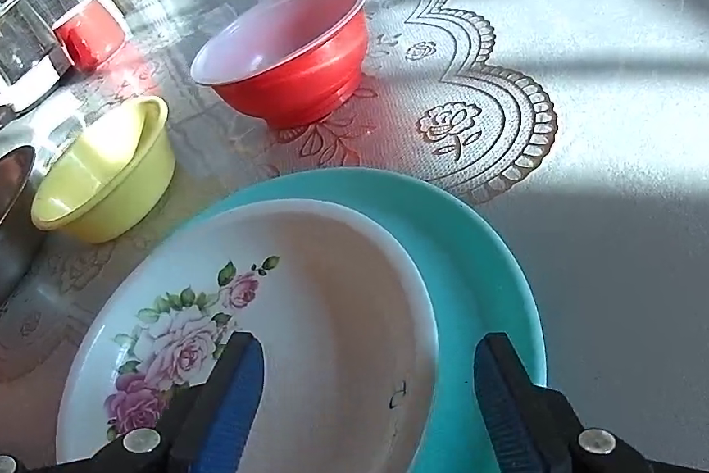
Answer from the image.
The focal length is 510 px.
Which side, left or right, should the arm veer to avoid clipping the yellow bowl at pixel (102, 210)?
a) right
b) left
a

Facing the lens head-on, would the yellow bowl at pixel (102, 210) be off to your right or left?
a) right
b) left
a

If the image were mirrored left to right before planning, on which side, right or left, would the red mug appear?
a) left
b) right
b

